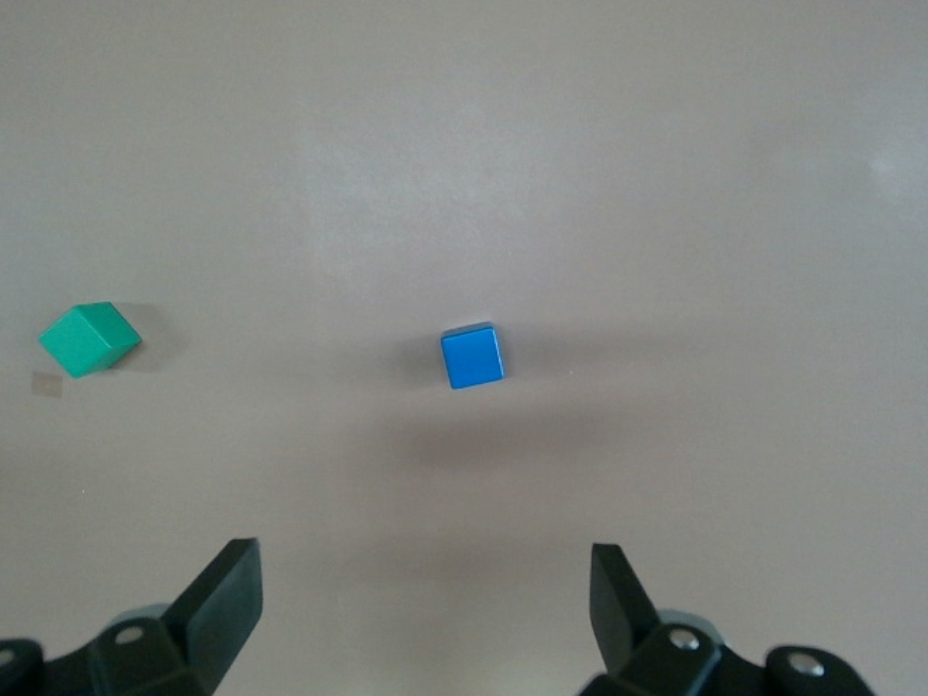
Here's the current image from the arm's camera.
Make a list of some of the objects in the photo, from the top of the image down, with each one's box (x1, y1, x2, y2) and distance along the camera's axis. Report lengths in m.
1. green cube: [39, 303, 141, 378]; 0.502 m
2. blue cube: [441, 323, 505, 390]; 0.506 m

